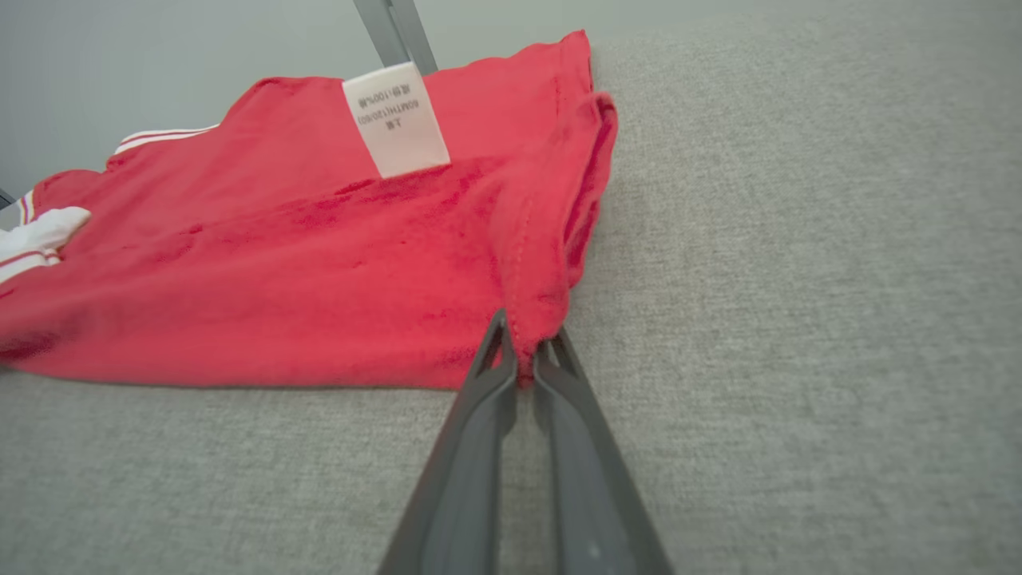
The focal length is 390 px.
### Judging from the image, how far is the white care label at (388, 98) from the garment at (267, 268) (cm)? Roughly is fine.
~7 cm

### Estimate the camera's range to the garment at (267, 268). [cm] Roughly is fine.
~14 cm

